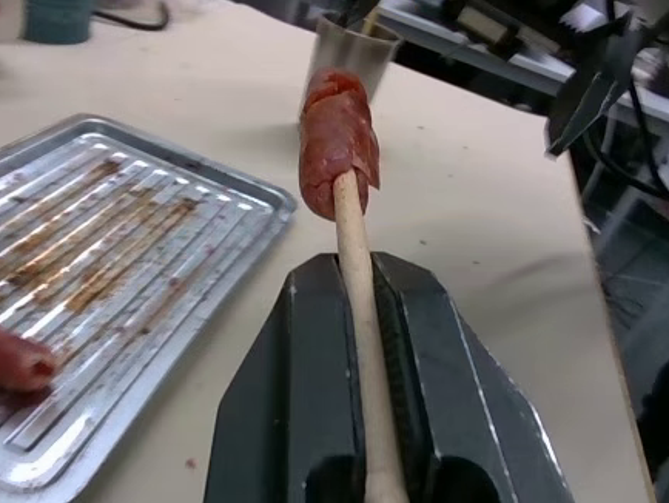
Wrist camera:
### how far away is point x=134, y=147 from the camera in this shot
13.6 in, roughly.

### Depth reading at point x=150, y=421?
Around 7.6 in.

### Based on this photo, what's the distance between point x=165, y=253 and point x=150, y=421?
I'd say 3.7 in.

